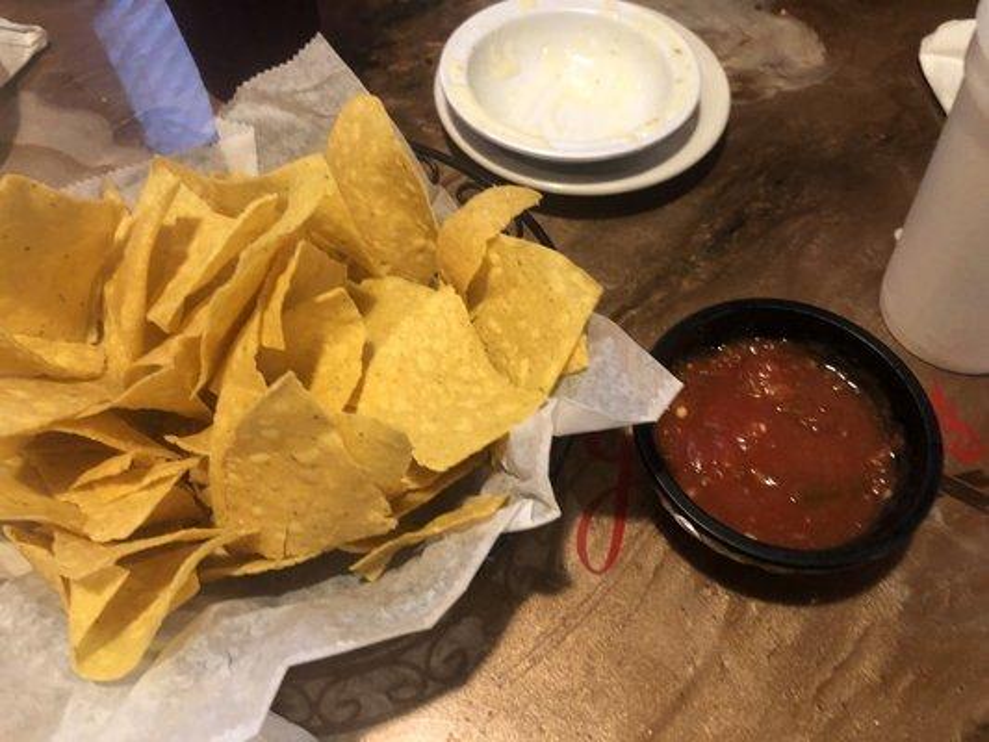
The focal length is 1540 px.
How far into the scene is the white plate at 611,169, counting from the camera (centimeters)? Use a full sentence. In this image, the depth of the white plate at 611,169 is roughly 69.7 cm.
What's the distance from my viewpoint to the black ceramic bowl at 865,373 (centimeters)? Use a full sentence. Looking through the camera, the black ceramic bowl at 865,373 is about 59.6 cm away.
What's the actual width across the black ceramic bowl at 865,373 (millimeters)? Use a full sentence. The true width of the black ceramic bowl at 865,373 is 117 mm.
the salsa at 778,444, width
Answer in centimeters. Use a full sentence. Edge to edge, the salsa at 778,444 spans 9.2 cm.
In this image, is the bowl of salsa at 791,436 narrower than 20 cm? Yes
